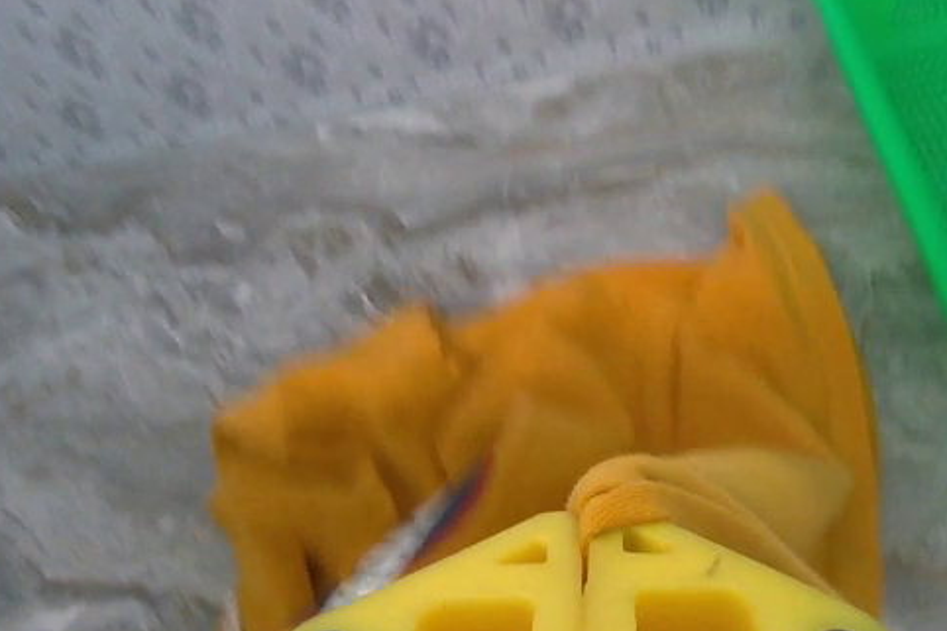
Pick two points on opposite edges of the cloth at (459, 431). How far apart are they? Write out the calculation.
True size ≈ 36.1 cm
Opposite edges: (216, 452), (868, 398)
Apparent size = √((868 - 216)² + (452 - 398)²) = 654 px
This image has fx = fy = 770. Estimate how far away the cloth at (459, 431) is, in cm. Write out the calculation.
Distance from the camera = focal length · true size / apparent size = 770 · 36.1 / 654 = 42.5 cm
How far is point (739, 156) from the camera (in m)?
0.53
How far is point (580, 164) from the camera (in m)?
0.56
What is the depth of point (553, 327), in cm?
44.0
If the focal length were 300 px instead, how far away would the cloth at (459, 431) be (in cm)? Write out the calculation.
Distance from the camera = focal length · true size / apparent size = 300 · 36.1 / 654 = 16.6 cm
